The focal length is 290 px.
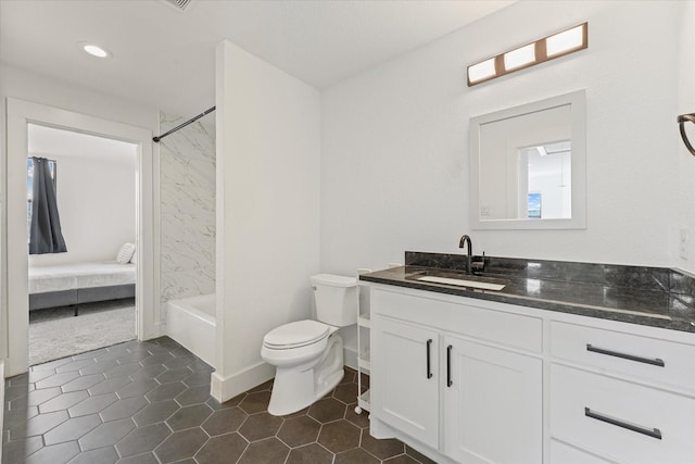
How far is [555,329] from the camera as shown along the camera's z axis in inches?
43.1

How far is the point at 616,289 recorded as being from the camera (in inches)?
53.6

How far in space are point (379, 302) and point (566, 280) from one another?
99 centimetres

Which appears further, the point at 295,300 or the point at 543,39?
the point at 295,300

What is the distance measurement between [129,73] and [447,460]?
3.56 metres

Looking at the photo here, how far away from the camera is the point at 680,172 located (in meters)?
1.26

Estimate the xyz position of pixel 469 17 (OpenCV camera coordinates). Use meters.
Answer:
(0.76, -1.34, 1.79)

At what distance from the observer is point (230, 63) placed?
2.04 meters

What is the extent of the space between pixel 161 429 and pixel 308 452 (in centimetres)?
90

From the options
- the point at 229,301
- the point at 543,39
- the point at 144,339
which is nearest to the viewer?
the point at 543,39

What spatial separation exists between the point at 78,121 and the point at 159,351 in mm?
2265

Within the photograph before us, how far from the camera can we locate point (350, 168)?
2488 millimetres

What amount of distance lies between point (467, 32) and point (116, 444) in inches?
126

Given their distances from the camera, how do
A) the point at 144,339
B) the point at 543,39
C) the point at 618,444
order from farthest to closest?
the point at 144,339 → the point at 543,39 → the point at 618,444

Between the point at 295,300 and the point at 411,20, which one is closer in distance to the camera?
the point at 411,20

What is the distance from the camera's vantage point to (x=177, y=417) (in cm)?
179

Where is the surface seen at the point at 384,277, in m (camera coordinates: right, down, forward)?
(0.21, 0.26, 1.63)

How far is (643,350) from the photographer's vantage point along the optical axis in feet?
3.07

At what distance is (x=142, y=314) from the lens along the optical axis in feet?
9.73

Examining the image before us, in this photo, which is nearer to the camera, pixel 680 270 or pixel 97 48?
pixel 680 270

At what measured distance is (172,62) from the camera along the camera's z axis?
7.50 ft

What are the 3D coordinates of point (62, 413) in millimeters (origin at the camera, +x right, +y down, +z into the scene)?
(-1811, 1152, 1818)

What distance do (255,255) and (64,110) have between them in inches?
88.7
